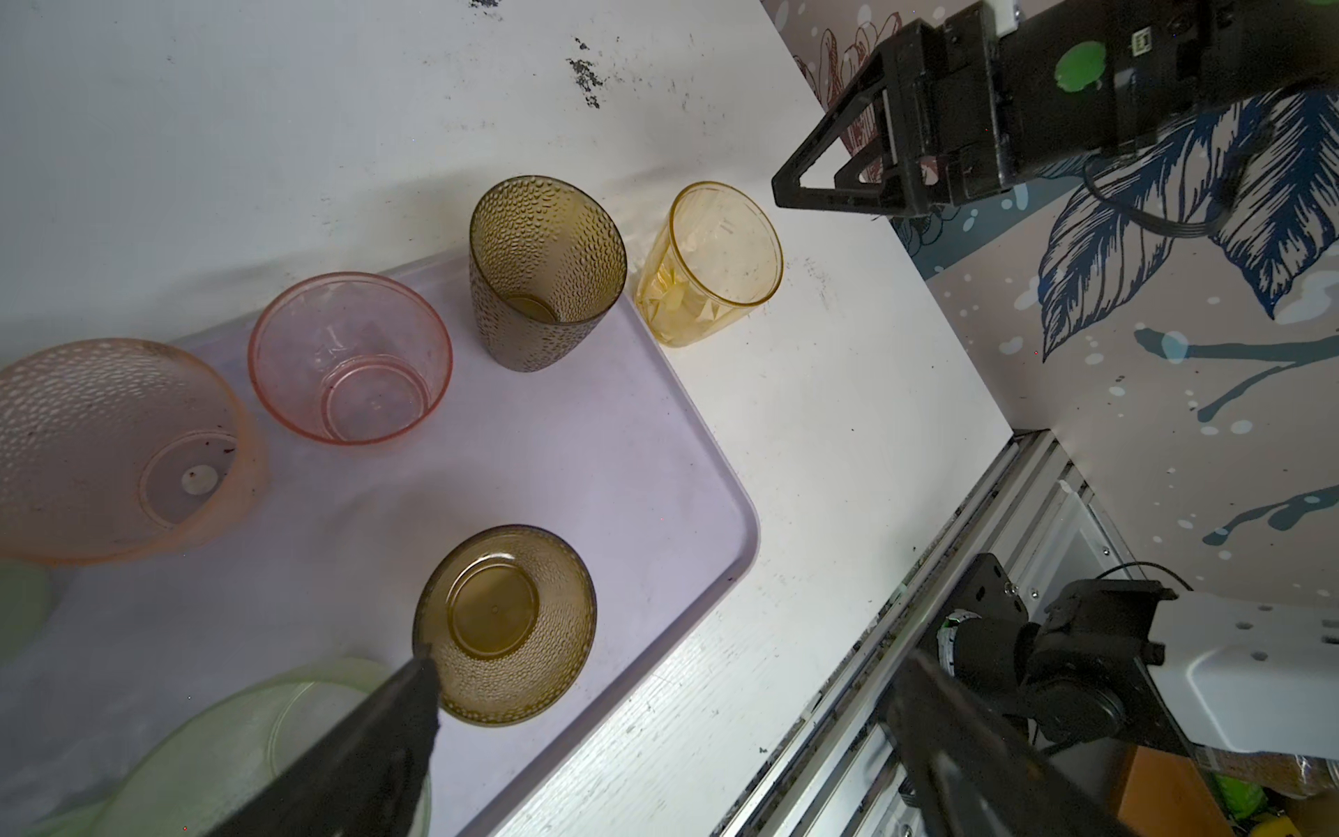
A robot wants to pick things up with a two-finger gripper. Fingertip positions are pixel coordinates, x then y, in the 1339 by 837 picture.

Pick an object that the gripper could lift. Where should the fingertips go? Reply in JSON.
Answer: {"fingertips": [[457, 242], [618, 317]]}

